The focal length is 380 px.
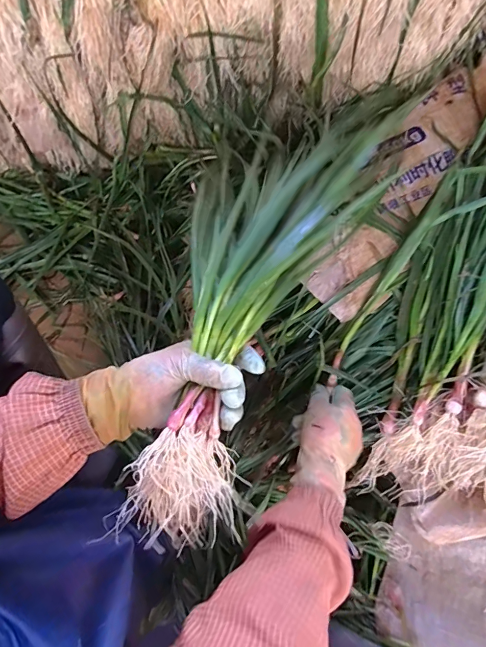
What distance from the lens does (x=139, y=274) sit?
2.333 feet

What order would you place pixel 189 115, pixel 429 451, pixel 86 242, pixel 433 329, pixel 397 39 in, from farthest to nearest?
pixel 86 242 > pixel 189 115 > pixel 397 39 > pixel 433 329 > pixel 429 451

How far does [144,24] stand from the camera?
53.0 cm

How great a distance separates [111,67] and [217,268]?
0.414 metres

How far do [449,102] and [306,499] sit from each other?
0.537 meters

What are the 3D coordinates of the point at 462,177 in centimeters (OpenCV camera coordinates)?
(25.7, -17.1, 44.7)

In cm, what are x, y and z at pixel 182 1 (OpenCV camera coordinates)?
(-8.3, -43.8, 51.8)

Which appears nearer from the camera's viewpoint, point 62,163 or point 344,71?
point 344,71

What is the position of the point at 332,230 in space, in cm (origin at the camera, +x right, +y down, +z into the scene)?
(9.2, -9.5, 39.2)

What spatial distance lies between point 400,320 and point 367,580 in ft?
1.049

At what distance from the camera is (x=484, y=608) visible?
39.0 centimetres

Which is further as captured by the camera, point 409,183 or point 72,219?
point 72,219

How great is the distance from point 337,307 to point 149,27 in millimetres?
469

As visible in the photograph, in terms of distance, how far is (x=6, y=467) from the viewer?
0.296 m

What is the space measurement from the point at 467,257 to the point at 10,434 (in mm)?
493

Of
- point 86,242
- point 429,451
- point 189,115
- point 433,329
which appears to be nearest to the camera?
point 429,451

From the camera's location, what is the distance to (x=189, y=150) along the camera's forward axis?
0.692 metres

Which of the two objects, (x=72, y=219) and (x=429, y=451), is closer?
(x=429, y=451)

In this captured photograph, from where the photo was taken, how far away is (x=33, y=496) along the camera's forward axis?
0.320 metres

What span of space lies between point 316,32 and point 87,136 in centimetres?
42.6

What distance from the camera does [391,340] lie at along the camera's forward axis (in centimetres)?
49.0

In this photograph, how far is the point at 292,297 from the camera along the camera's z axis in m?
0.507

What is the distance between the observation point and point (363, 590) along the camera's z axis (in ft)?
1.506
